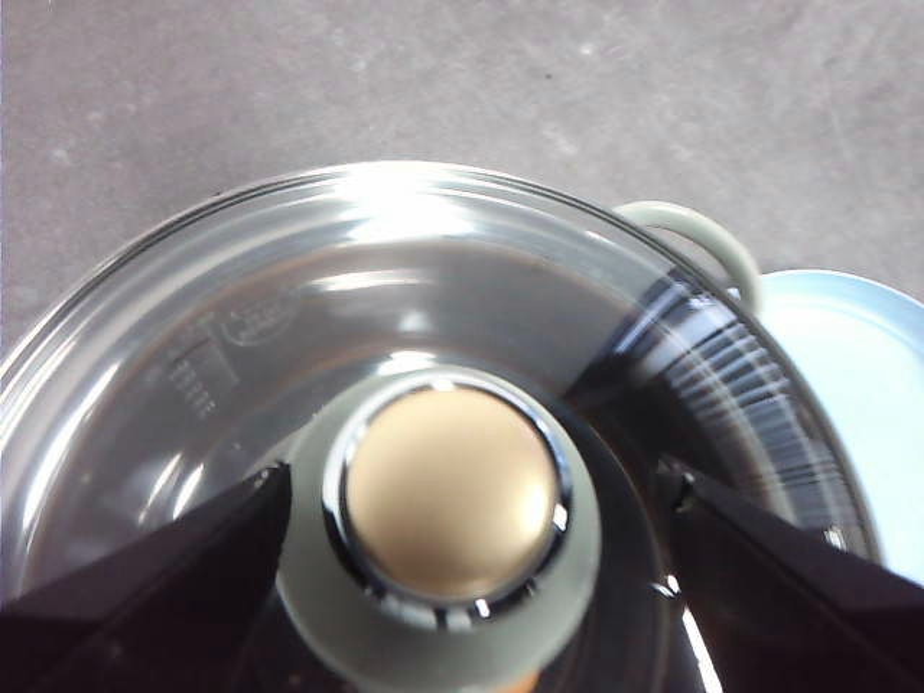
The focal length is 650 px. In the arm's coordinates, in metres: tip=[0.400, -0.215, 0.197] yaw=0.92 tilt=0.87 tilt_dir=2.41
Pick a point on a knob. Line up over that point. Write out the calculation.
Knob: at (441, 527)
Where the gripper would land: (472, 479)
Offset right in the picture ~ -0.007 m
Offset up in the picture ~ -0.013 m
Picture right, in the arm's axes = (cos(yaw), sin(yaw)) = (cos(0.92), sin(0.92)) = (0.606, 0.796)
Picture up, in the arm's axes = (-sin(yaw), cos(yaw)) = (-0.796, 0.606)
Move = offset right * picture right + offset up * picture up = -0.007 * (0.606, 0.796) + (-0.013) * (-0.796, 0.606) = (0.006, -0.013) m
Goal = tip + move = (0.400, -0.215) + (0.006, -0.013) = (0.406, -0.228) m
Distance to move = sqrt(0.006**2 + (-0.013)**2) = 0.014 m
Lined up to begin with (within 0.02 m)? 0.014 < 0.02, so yes
